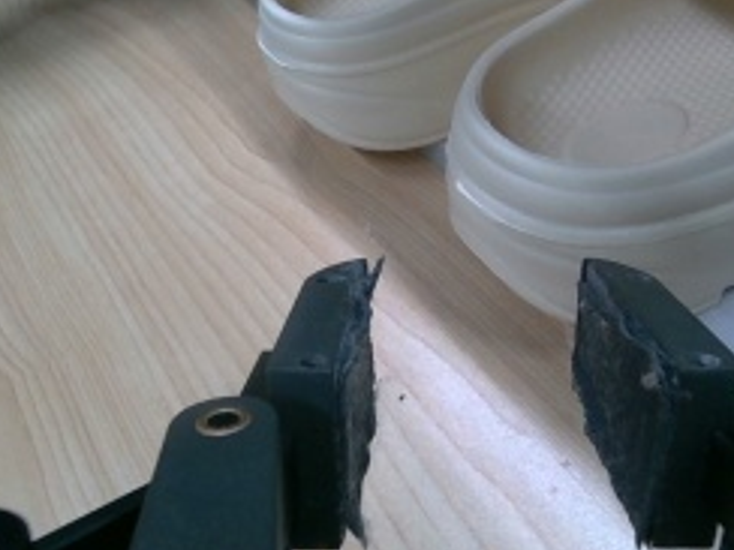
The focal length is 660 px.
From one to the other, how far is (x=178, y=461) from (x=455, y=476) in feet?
0.400

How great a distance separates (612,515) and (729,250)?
0.072 metres

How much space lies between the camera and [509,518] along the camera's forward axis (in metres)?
0.164

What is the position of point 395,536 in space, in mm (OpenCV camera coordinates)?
(8, 68, 169)

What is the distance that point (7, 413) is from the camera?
0.729ft

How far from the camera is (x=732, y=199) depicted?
0.470 ft

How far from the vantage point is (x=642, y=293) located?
8.8cm

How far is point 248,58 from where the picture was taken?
12.73 inches

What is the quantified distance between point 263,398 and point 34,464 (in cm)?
16.5

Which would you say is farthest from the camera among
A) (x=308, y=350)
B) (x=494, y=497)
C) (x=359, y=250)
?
(x=359, y=250)

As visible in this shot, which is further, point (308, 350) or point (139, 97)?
point (139, 97)

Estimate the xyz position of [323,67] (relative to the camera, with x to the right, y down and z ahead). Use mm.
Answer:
(-13, -67, 213)

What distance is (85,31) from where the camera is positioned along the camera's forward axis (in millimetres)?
374

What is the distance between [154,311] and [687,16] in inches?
7.97

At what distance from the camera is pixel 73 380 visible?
0.737ft

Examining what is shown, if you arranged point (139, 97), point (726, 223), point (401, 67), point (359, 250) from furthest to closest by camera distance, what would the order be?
point (139, 97), point (359, 250), point (401, 67), point (726, 223)

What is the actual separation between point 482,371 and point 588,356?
0.307ft

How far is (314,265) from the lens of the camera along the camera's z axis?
0.761ft

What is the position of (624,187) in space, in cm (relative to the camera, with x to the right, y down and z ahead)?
(5.7, -1.9, 14.0)

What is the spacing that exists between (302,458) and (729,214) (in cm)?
12.0

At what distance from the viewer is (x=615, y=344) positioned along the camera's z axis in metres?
0.086

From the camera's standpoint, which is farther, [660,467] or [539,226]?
[539,226]

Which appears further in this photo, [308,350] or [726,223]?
[726,223]
